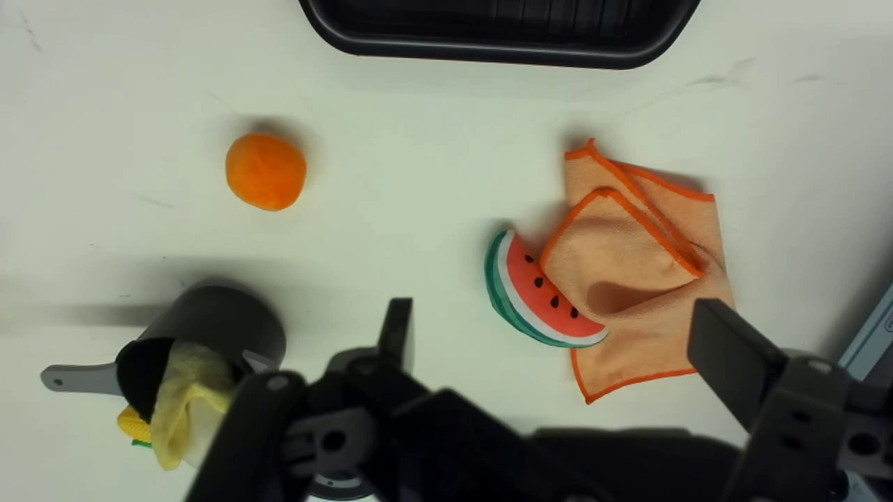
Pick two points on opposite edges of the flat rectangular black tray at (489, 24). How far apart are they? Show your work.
Physical size ≈ 22.6 cm
Edges: (319, 34), (679, 34)
Size in the image = 679 - 319 = 360 px
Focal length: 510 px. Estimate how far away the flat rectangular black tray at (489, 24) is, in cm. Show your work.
Distance from the camera = focal length * physical size / size in the image = 510 * 22.6 / 360 = 32.0 cm
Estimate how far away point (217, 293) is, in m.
0.441
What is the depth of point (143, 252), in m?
0.437
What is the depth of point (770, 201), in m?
0.414
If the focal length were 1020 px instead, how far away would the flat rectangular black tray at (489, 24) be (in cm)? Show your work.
Distance from the camera = focal length * physical size / size in the image = 1020 * 22.6 / 360 = 64.0 cm
